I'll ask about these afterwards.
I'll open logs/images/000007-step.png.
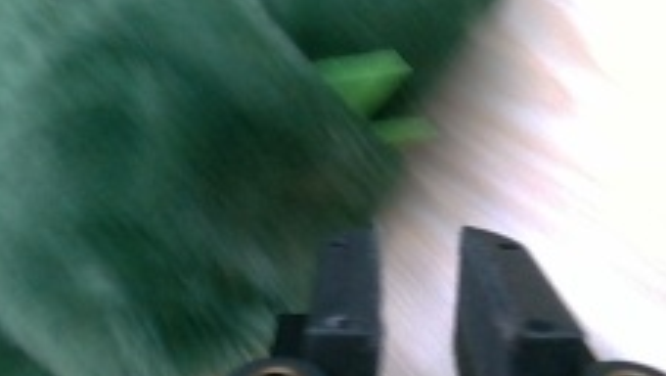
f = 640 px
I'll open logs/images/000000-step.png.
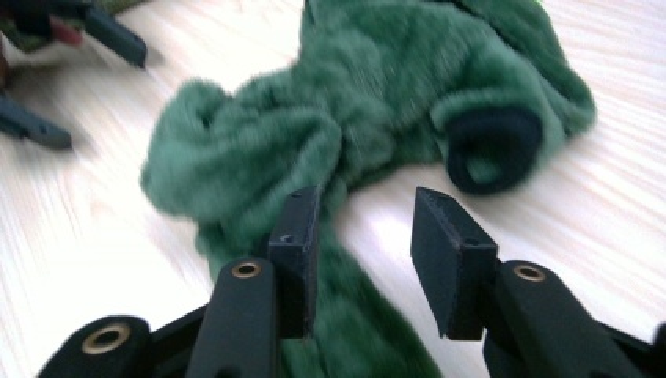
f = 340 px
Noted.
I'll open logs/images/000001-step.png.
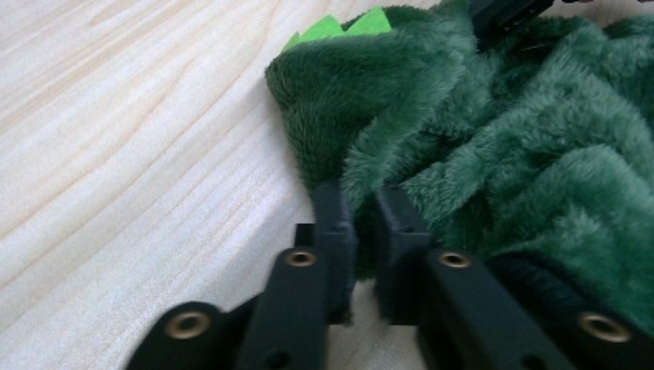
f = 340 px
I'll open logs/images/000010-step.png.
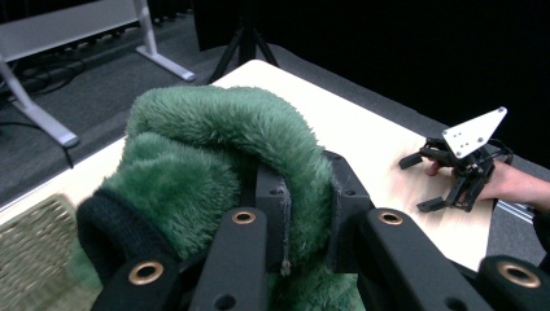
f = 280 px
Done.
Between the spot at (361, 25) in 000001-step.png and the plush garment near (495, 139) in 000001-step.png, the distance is 5.1 cm.
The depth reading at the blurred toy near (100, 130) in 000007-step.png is 11.0 cm.
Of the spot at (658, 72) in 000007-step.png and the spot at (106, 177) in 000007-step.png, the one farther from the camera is the spot at (658, 72) in 000007-step.png.
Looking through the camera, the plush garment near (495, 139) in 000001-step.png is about 9.5 cm away.
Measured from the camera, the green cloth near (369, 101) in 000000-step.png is 15.2 cm away.
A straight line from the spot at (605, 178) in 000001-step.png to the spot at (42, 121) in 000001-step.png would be 17.9 cm long.
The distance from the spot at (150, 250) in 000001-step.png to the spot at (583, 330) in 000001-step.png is 11.2 cm.
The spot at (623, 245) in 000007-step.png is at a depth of 13.8 cm.
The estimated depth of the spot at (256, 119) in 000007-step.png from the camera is 11.6 cm.
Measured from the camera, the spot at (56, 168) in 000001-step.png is 11.6 cm away.
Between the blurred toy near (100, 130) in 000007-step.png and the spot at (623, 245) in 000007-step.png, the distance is 10.9 cm.
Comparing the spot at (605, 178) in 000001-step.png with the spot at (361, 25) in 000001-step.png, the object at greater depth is the spot at (361, 25) in 000001-step.png.
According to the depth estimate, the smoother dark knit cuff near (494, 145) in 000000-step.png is 14.0 cm from the camera.
